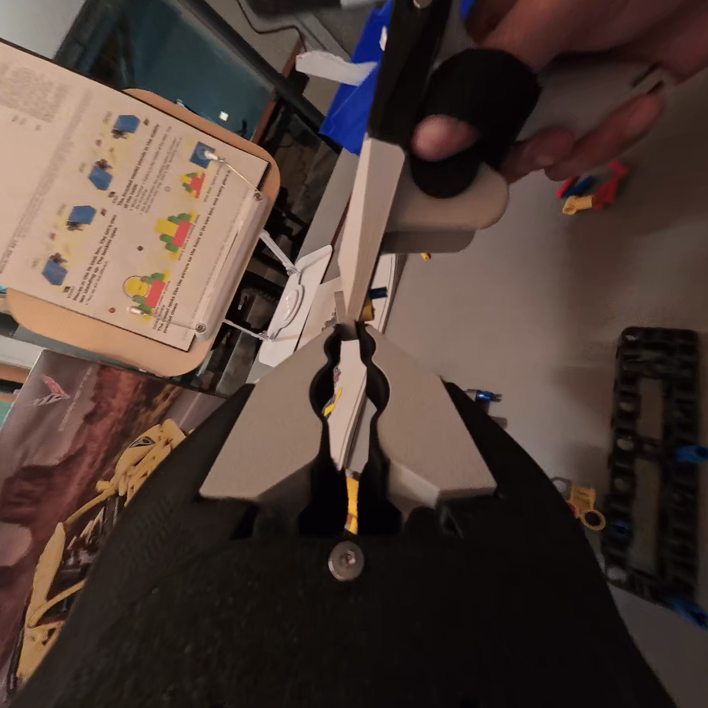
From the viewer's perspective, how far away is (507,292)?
205mm

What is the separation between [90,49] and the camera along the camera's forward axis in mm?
2914

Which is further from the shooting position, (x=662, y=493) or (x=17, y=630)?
(x=17, y=630)

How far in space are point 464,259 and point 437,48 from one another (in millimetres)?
166

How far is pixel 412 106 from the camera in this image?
3.93 inches

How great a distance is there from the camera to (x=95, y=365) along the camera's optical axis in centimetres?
33.4

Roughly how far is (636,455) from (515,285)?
0.12 meters

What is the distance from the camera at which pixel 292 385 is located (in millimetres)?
93

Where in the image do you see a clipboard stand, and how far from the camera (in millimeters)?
[115, 210], 379 millimeters

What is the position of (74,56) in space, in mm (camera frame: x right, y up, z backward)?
(-2644, 2808, -2808)

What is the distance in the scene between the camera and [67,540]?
0.32 meters

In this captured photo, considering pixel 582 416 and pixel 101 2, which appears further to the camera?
pixel 101 2

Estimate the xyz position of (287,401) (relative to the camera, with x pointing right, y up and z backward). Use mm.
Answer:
(-20, -14, -87)

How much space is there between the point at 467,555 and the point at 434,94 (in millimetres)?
131

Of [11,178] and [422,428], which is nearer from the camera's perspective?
[422,428]

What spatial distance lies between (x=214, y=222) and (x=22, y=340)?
3.71 metres

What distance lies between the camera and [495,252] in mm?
225

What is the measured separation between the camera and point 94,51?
294.8 cm
